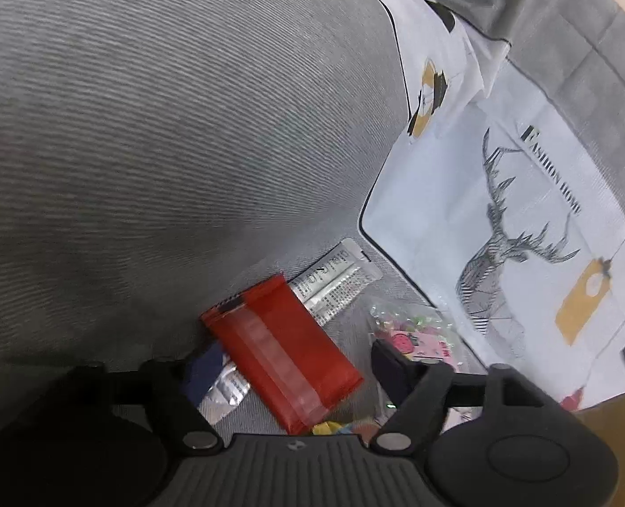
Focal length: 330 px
the spot at column 26, row 249 camera range:
4.0 centimeters
dist the spot at column 26, row 249 to the spot at column 311, row 355:
14.6 centimeters
depth order the spot at column 193, row 135 vs the spot at column 269, row 378 - farther:
The spot at column 269, row 378
